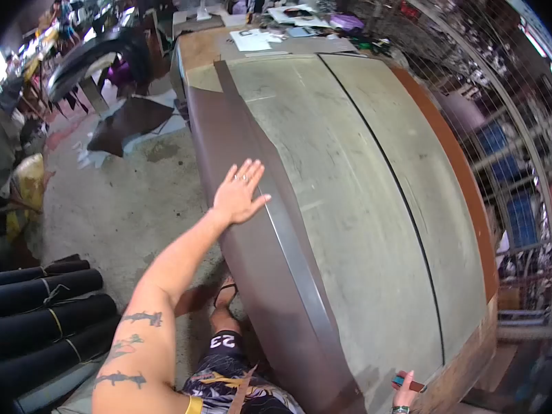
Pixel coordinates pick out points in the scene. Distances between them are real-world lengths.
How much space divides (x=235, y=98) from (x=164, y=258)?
538 mm

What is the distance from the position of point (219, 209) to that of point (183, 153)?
3.941 ft

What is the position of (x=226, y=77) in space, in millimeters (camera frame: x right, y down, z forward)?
(-175, -462, 642)

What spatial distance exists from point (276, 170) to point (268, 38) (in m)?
0.746

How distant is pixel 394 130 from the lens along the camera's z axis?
0.727m

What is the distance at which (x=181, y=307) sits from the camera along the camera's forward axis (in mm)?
1118

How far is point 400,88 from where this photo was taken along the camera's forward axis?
0.826m

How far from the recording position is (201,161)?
0.609m

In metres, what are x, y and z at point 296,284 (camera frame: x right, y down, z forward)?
(0.052, 0.194, 0.506)

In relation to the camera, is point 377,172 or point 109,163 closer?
point 377,172

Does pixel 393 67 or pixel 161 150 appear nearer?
pixel 393 67

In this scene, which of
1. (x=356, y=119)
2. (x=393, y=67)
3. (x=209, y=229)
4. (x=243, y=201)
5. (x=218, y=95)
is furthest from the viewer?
(x=393, y=67)

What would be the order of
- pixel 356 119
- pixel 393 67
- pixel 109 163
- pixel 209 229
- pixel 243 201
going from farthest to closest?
pixel 109 163
pixel 393 67
pixel 356 119
pixel 243 201
pixel 209 229

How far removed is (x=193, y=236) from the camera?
0.401m

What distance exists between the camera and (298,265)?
520 mm

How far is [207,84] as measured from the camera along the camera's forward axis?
62.2cm

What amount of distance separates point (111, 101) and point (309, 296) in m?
2.283

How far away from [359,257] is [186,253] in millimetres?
450

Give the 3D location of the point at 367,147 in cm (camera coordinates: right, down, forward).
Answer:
(31.4, -20.6, 66.4)

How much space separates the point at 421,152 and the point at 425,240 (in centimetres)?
37.9

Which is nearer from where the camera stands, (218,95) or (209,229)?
(209,229)

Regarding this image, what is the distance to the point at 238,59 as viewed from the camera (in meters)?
0.706

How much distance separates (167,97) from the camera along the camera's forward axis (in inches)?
58.52
